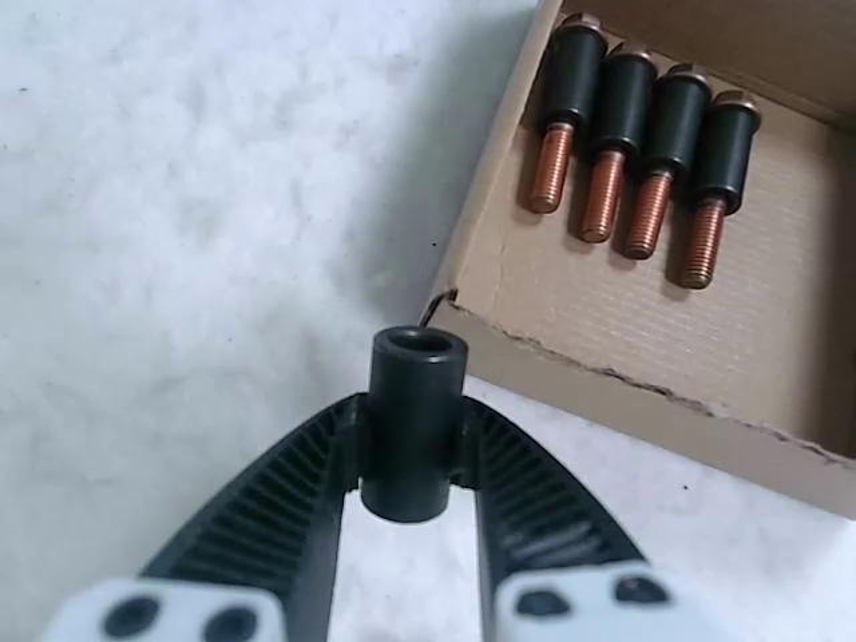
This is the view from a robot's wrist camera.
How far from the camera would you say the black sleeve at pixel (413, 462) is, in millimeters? 122 millimeters
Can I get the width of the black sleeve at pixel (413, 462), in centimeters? 2.2 centimeters
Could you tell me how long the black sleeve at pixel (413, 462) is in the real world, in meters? 0.041 meters
